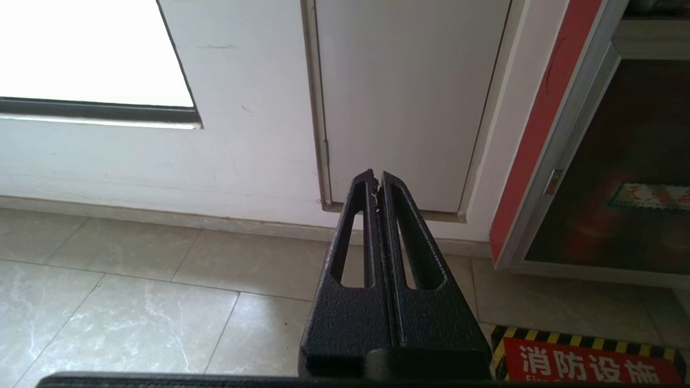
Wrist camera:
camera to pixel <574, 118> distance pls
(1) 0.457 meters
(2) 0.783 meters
2
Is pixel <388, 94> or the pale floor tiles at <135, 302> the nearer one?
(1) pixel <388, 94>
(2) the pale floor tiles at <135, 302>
1
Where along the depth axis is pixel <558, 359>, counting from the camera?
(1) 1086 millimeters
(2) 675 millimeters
1
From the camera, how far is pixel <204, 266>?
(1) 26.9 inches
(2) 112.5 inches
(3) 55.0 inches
3
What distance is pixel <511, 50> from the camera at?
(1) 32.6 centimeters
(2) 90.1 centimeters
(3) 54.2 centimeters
2
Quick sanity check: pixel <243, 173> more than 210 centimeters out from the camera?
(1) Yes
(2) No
2
